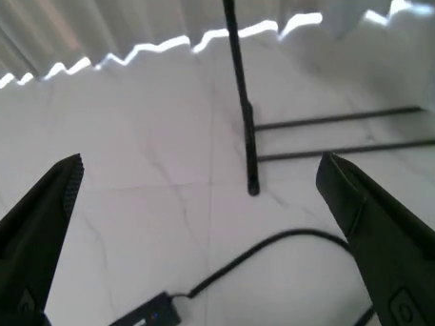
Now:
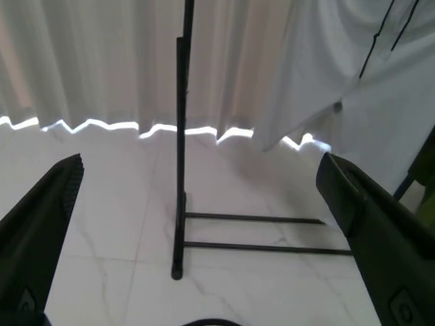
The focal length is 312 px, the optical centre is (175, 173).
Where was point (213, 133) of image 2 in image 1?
[274, 29]
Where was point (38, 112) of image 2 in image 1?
[87, 51]
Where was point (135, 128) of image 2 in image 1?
[186, 42]
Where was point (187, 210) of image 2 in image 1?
[256, 122]
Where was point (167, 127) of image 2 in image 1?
[220, 33]
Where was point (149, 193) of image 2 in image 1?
[213, 112]
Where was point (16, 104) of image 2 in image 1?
[66, 49]
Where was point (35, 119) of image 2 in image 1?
[86, 59]
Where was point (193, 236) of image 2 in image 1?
[266, 150]
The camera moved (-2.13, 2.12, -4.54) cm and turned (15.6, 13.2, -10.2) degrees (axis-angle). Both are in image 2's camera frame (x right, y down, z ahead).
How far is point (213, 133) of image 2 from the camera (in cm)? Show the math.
Same point in image 1: (274, 29)
Lens distortion: small
Without the rotation = (274, 29) rotated by (-15.6, -13.2, 10.2) degrees = (208, 138)
Disparity in x = 208 - 213 = -5 px, too small to triangulate
Depth by eye ≈ 170.7 cm
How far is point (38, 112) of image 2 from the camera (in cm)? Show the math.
Same point in image 1: (87, 51)
Lens distortion: small
Without the rotation = (87, 51) rotated by (-15.6, -13.2, 10.2) degrees = (29, 115)
Disparity in x = 29 - 38 = -9 px, too small to triangulate
Depth by eye ≈ 164.7 cm
